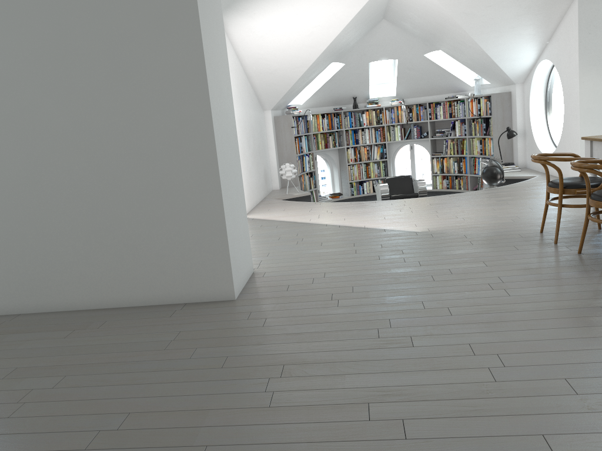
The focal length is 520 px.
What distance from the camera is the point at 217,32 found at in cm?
386

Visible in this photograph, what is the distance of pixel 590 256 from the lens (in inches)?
153

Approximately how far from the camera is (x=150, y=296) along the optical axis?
12.5 ft

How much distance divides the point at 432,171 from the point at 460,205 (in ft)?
16.2

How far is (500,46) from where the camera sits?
7.81 metres

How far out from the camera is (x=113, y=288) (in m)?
3.82

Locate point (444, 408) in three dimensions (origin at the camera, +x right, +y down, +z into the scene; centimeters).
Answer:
(59, 81, 213)

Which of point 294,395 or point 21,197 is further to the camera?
point 21,197

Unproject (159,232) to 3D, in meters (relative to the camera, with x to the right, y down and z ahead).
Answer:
(-1.01, 0.16, 3.71)

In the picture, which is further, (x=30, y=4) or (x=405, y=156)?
(x=405, y=156)

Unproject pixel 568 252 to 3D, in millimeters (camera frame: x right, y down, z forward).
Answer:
(2080, 334, 4047)

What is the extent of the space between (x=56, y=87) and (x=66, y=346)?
1749mm

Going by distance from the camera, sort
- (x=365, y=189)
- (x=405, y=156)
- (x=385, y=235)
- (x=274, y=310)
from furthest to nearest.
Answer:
1. (x=405, y=156)
2. (x=365, y=189)
3. (x=385, y=235)
4. (x=274, y=310)

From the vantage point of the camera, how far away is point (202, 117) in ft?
11.6

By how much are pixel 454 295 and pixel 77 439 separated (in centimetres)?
231

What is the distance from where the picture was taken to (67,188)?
146 inches

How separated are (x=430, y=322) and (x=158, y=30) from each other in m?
2.55

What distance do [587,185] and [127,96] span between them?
3378mm

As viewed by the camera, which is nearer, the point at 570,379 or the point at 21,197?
the point at 570,379

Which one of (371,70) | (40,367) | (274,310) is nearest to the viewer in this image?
(40,367)

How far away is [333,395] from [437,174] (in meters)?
9.41

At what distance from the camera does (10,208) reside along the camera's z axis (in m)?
3.79

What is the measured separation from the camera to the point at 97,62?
3539 mm
